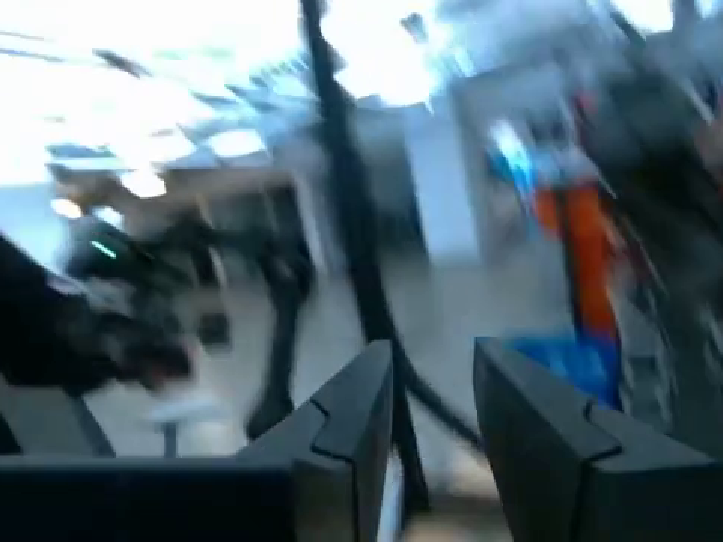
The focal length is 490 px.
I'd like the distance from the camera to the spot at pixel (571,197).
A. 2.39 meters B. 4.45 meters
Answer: A. 2.39 meters
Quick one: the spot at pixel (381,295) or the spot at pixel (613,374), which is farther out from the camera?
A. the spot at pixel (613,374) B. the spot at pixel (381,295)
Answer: A. the spot at pixel (613,374)
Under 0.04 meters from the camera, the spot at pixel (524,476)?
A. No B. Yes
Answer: A. No
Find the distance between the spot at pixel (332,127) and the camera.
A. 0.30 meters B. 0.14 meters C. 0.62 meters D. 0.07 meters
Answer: C. 0.62 meters
